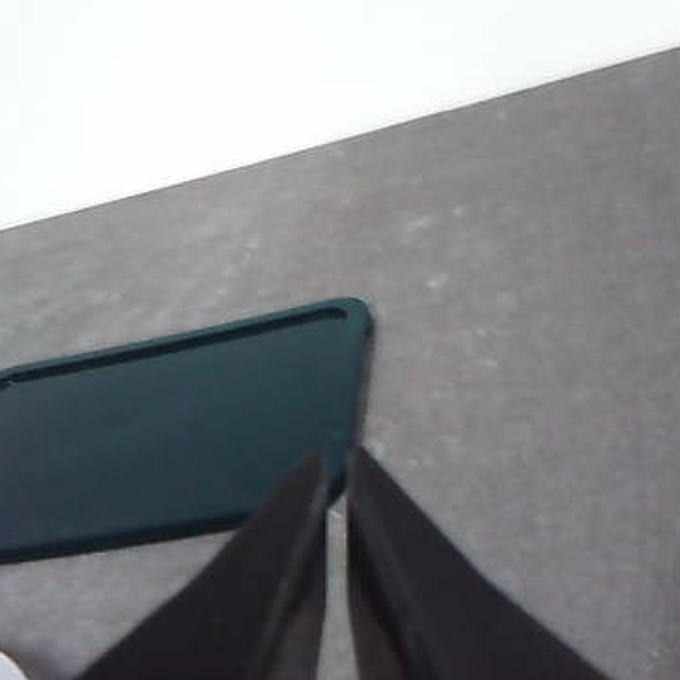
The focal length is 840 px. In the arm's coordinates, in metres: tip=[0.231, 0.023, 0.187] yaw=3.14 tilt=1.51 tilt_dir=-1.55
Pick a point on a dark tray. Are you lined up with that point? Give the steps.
Dark tray: pixel (131, 436)
Going straight down, the gripper lands: below the image
Gap right in the image ≈ -0.164 m
Gap up in the image ≈ 0.271 m
Image right, in the arm's axes = (cos(yaw), sin(yaw)) = (cos(3.14), sin(3.14)) = (-1.000, 0.002)
Image up, in the arm's axes = (-sin(yaw), cos(yaw)) = (-0.002, -1.000)
Move = gap right · image right + gap up · image up = -0.164 · (-1.000, 0.002) + 0.271 · (-0.002, -1.000) = (0.163, -0.271) m
Target = tip + move = (0.231, 0.023) + (0.163, -0.271) = (0.394, -0.248) m
Length of the move = √(0.163² + (-0.271)²) = 0.316 m
Lined up (within 0.02 m)? 0.316 ≥ 0.02, so no
